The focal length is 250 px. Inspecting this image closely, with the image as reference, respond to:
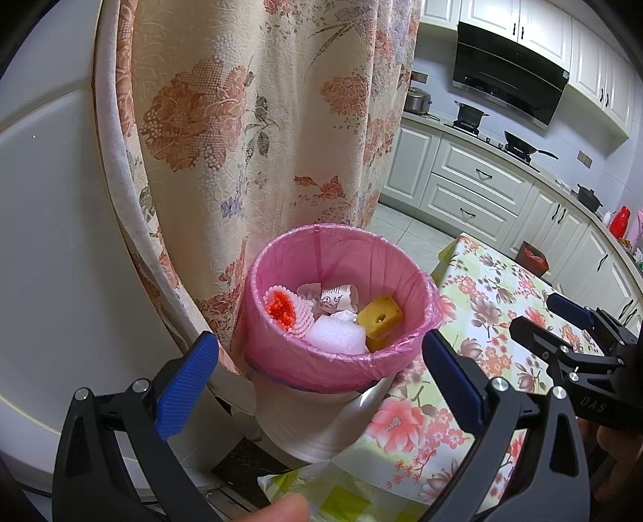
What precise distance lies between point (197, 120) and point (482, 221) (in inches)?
73.86

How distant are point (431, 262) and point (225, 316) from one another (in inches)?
57.88

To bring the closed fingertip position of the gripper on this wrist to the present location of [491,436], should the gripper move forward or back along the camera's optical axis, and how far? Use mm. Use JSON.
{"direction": "back", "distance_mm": 87}

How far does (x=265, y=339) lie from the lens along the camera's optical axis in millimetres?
246

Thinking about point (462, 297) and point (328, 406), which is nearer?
point (328, 406)

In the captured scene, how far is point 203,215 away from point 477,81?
221.9cm

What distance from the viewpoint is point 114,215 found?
0.421ft

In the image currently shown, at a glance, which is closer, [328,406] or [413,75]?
[328,406]

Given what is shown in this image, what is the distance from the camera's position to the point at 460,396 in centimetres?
7.1

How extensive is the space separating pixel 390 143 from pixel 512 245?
5.001 ft

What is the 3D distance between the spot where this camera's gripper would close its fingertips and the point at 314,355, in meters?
0.106

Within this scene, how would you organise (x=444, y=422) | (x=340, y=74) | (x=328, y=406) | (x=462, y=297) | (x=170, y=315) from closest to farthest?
(x=170, y=315) < (x=444, y=422) < (x=340, y=74) < (x=328, y=406) < (x=462, y=297)

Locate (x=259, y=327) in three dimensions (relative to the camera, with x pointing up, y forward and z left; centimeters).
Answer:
(-6.6, 25.0, 6.3)

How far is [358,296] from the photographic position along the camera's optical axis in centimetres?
44.1

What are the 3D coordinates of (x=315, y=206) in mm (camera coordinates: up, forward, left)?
(96, 404, 7)

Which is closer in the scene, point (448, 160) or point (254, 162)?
point (254, 162)

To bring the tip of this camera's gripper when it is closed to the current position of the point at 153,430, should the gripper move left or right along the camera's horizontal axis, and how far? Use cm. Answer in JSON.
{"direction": "left", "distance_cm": 4.7}

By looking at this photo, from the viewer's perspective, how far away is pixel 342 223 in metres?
0.447

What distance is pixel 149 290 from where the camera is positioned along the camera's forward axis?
18.7cm

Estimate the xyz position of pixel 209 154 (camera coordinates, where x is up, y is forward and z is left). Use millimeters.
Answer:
(86, 167, 87)

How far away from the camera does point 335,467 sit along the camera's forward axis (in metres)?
0.211

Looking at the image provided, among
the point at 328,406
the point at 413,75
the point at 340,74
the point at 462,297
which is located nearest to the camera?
the point at 340,74

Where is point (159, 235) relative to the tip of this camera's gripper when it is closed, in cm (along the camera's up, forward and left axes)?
(5.7, 3.6, 12.7)

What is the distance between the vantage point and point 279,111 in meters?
0.251

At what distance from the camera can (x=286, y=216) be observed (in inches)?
14.89

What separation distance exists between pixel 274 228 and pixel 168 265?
0.206 m

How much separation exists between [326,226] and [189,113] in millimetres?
274
